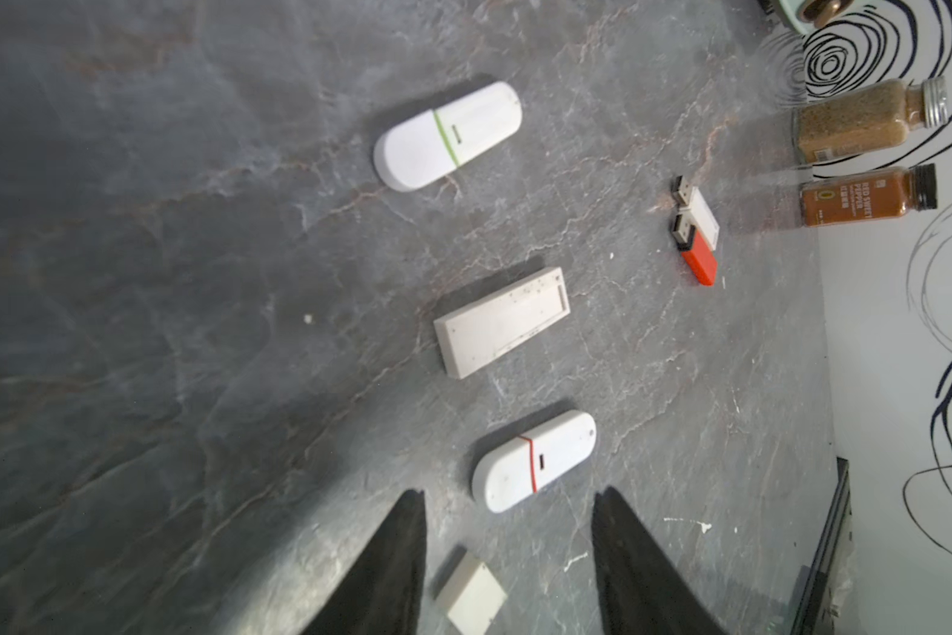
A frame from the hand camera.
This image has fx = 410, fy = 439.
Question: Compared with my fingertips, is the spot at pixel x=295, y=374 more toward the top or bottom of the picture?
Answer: top

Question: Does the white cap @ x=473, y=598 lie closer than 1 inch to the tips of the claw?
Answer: no

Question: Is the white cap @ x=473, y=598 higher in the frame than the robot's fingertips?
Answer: no

